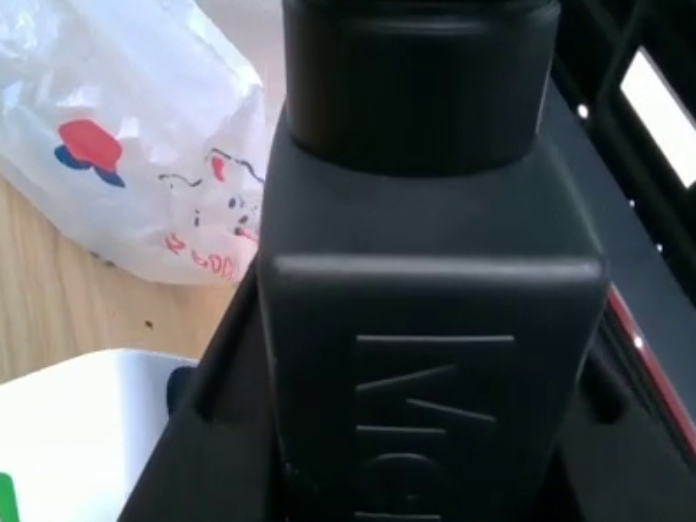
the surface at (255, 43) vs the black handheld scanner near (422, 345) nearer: The black handheld scanner near (422, 345)
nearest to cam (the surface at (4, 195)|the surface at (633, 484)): The surface at (633, 484)
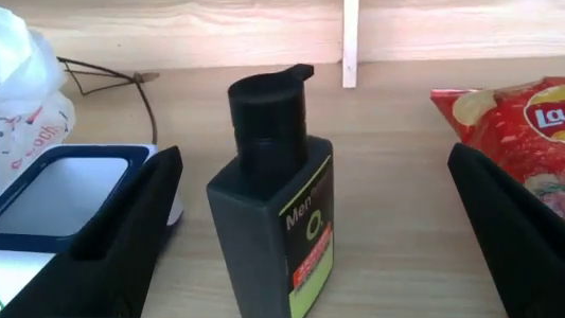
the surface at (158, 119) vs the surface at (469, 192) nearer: The surface at (469, 192)
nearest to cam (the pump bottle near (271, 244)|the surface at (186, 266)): The pump bottle near (271, 244)
